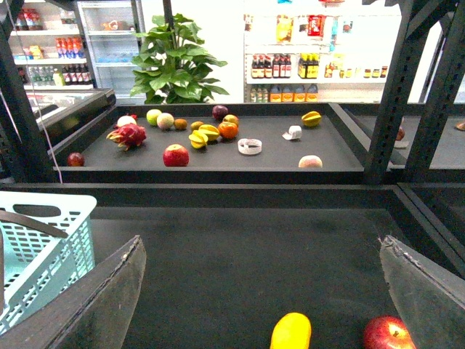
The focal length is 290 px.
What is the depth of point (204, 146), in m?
1.211
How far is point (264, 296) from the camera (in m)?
0.595
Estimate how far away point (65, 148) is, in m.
1.075
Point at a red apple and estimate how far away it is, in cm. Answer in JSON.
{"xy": [175, 154], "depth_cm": 102.5}
